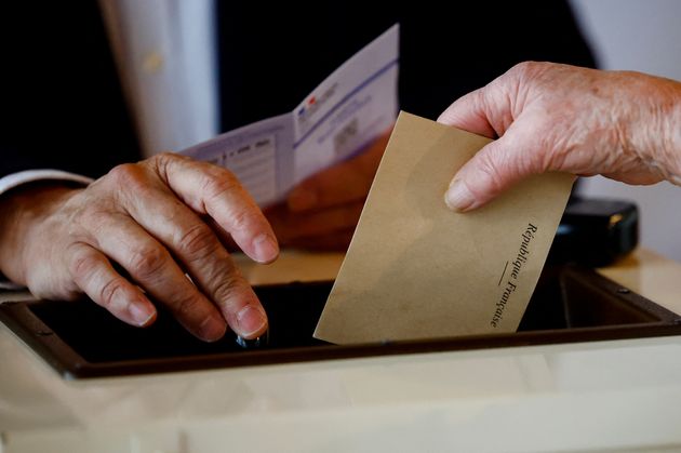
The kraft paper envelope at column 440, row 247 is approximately 9.4cm in width.
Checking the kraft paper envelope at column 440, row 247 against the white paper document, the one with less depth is the kraft paper envelope.
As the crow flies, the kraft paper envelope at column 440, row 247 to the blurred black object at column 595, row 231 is 17.7cm.
